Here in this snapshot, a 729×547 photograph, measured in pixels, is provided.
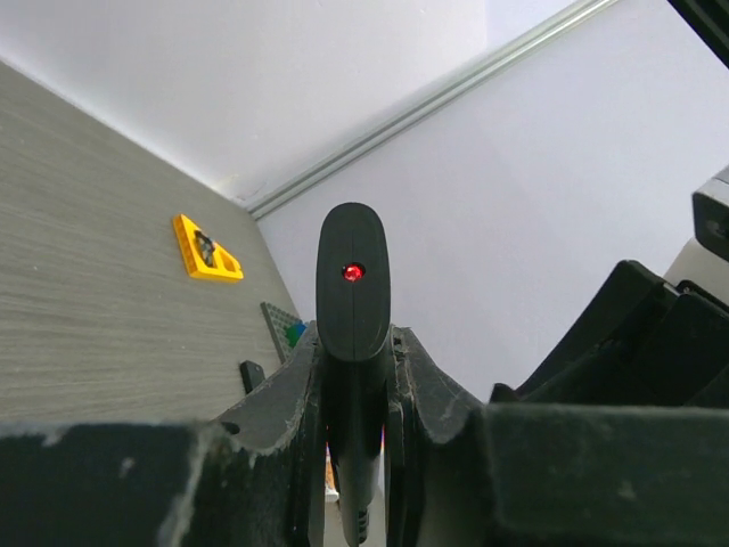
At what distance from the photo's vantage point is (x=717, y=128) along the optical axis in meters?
0.86

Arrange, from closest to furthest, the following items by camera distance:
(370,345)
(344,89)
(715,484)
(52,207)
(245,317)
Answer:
(715,484)
(370,345)
(52,207)
(245,317)
(344,89)

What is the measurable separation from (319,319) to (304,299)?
0.92 meters

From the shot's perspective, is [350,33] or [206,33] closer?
[206,33]

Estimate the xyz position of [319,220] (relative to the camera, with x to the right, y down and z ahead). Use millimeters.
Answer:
(-94, -111, 1039)

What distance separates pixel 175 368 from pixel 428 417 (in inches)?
19.11

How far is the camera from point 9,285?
0.38 meters

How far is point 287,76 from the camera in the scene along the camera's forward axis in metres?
0.79

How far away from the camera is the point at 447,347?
91.7cm

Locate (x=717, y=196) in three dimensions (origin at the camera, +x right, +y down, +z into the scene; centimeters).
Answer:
(14.7, -3.2, 20.0)

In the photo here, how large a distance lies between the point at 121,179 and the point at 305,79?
34.5 centimetres

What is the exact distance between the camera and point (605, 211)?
2.915 feet

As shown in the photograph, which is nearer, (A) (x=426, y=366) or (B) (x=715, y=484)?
(B) (x=715, y=484)

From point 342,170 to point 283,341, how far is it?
0.42 meters

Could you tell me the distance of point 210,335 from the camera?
1.993 feet

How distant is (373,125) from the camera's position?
3.297 feet

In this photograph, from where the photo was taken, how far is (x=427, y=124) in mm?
1015

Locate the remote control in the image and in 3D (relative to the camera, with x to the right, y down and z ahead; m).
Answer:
[352, 274], at (-0.002, 0.000, 0.103)
